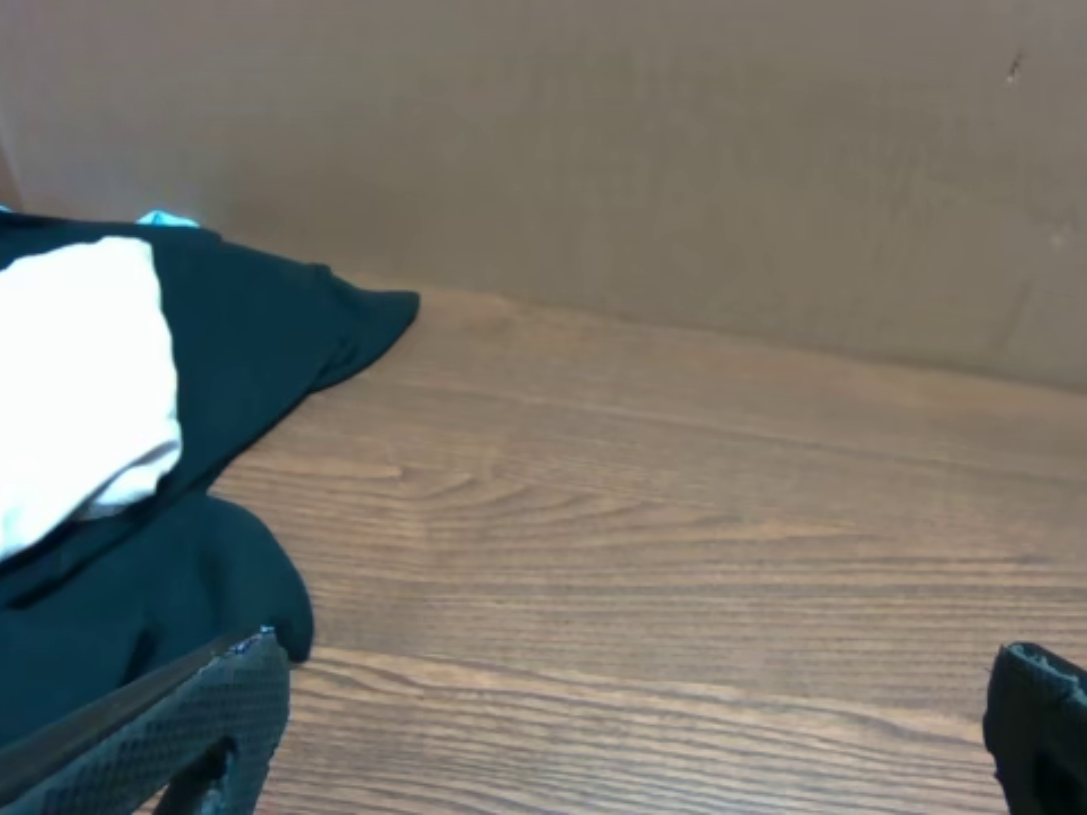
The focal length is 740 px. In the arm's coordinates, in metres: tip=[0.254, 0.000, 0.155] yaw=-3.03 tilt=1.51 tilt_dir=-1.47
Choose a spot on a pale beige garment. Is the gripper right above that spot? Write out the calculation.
Pale beige garment: pixel (30, 408)
Where the gripper would land: below the image
Offset right in the image: about -0.243 m
Offset up in the image: about 0.205 m
Image right, in the arm's axes = (cos(yaw), sin(yaw)) = (cos(-3.03), sin(-3.03)) = (-0.994, -0.111)
Image up, in the arm's axes = (-sin(yaw), cos(yaw)) = (0.111, -0.994)
Move = offset right * image right + offset up * image up = -0.243 * (-0.994, -0.111) + 0.205 * (0.111, -0.994) = (0.264, -0.177) m
New position = tip + move = (0.254, 0.000) + (0.264, -0.177) = (0.518, -0.177) m
Distance to move = sqrt(0.264^2 + (-0.177)^2) = 0.318 m
Lined up (within 0.02 m)? 0.318 >= 0.02, so no
